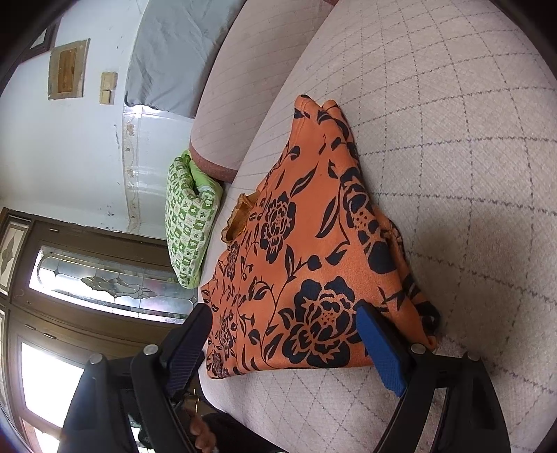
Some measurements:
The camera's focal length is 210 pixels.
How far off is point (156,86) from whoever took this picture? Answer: approximately 50.4 cm
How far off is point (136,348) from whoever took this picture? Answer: approximately 98.1 cm
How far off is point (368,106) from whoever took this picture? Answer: approximately 14.6 cm
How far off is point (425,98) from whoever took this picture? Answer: approximately 9.3 cm
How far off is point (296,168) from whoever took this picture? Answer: approximately 20.4 cm
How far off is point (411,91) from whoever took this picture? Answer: approximately 10.3 cm
